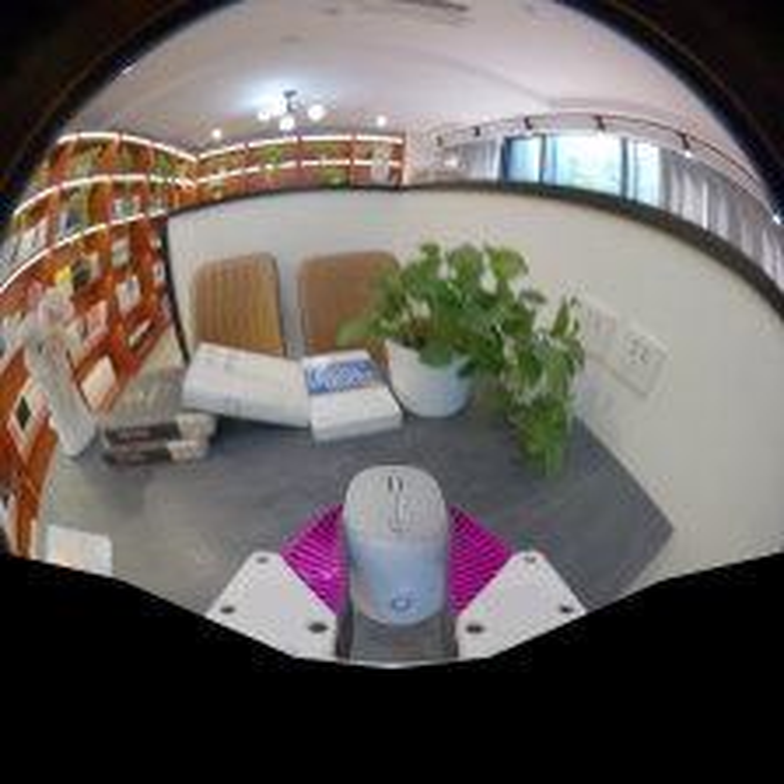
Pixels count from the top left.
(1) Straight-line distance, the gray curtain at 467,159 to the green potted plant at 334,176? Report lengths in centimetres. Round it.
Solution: 189 centimeters or so.
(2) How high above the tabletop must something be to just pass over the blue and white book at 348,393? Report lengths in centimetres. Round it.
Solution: It reaches 3 centimeters.
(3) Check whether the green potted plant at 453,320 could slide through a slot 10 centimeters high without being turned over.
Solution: No
